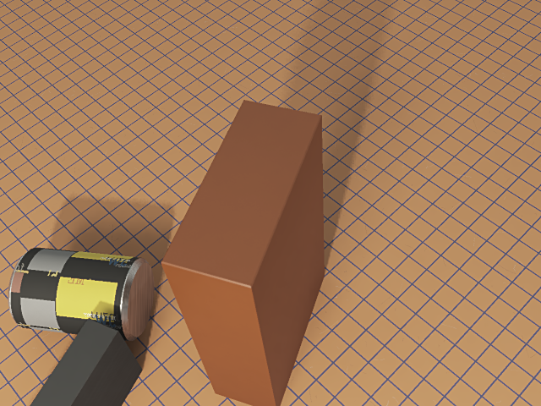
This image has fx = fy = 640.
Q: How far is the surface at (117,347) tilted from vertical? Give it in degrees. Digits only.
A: 0
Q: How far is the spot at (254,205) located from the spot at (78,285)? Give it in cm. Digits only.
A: 22.6
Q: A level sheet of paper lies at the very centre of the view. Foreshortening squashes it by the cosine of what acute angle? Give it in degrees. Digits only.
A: 36
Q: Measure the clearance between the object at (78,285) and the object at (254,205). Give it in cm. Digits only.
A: 8.0
